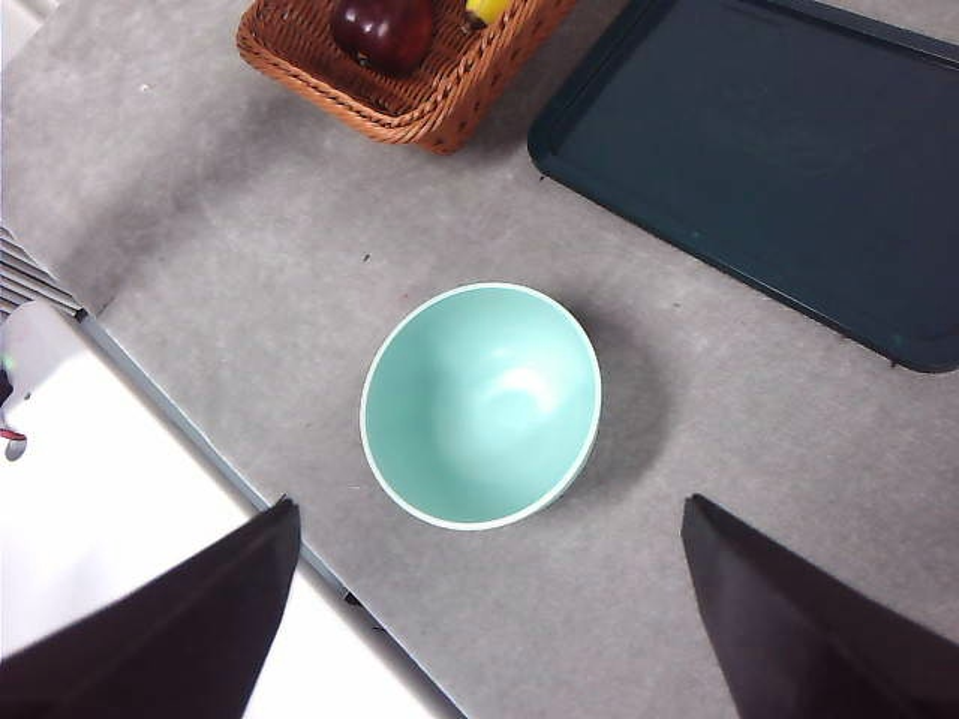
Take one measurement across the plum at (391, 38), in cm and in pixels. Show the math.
True span ≈ 6.2 cm
Endpoints: (334, 38), (432, 38)
Apparent span = 432 − 334 = 98 px
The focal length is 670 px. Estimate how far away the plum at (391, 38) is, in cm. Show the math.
Distance from the camera = focal length × true span / apparent span = 670 × 6.2 / 98 = 42.4 cm
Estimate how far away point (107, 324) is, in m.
0.487
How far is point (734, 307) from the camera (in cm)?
34.8
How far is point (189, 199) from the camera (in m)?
0.504
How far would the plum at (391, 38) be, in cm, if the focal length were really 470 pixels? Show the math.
Distance from the camera = focal length × true span / apparent span = 470 × 6.2 / 98 = 29.7 cm
